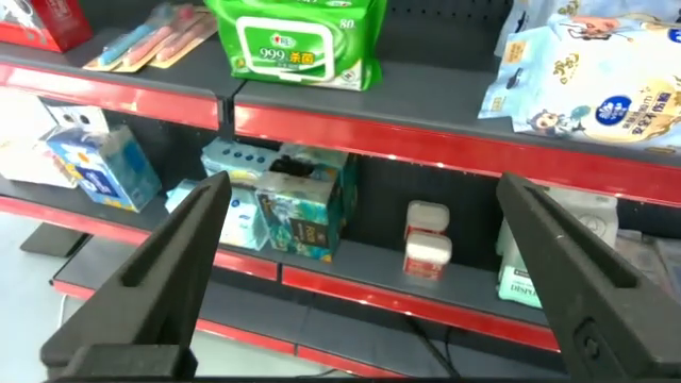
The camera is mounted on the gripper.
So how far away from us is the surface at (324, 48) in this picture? 39.0 centimeters.
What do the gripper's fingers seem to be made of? dark plastic
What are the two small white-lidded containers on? a dark shelf with a red edge
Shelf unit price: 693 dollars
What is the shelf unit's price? 693 dollars
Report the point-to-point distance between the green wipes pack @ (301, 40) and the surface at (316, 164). 27.0 centimeters.
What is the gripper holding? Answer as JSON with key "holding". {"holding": null}
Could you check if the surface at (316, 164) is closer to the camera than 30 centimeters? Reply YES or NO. NO.
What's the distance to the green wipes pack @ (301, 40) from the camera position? 38.7 centimeters.
